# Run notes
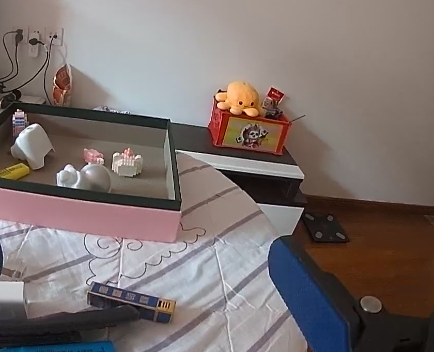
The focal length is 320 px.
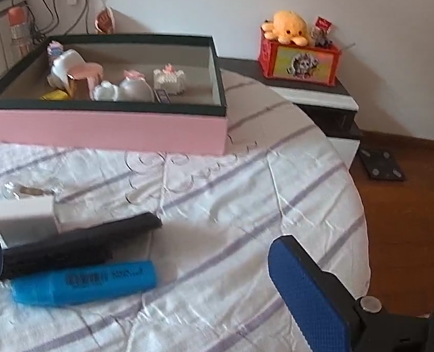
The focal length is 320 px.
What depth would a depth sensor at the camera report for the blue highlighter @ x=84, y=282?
7.7 in
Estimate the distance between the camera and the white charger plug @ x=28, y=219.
8.0 in
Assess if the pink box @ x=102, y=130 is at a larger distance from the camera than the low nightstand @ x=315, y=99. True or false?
False
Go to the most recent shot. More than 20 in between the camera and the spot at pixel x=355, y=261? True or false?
False
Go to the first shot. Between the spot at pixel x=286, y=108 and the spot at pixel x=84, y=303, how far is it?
58.3 in
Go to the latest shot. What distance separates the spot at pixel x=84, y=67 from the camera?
14.0 in
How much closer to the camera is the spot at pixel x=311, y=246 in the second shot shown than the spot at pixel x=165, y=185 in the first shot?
7.8 in
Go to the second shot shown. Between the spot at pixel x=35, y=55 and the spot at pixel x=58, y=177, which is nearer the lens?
The spot at pixel x=58, y=177
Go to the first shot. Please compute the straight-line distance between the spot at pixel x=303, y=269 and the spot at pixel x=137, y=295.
8.4 in
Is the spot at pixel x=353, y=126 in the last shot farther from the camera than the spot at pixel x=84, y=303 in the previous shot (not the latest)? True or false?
True
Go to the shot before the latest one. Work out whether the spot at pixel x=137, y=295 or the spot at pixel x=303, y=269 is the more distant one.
The spot at pixel x=137, y=295
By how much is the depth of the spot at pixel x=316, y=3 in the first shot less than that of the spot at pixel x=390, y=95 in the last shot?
9.5 in
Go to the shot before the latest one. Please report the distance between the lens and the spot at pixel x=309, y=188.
73.7 in
